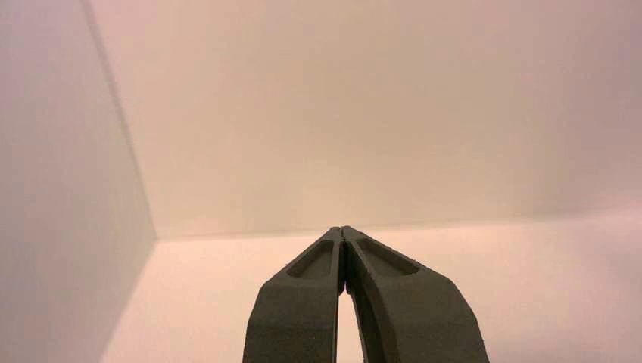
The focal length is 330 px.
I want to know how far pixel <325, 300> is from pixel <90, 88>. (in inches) 21.3 in
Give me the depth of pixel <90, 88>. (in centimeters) 47.1 cm
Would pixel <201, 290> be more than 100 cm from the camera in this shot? no
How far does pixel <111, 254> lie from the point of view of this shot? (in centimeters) 51.7 cm
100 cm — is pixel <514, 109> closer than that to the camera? yes
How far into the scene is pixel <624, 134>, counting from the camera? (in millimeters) 598 mm
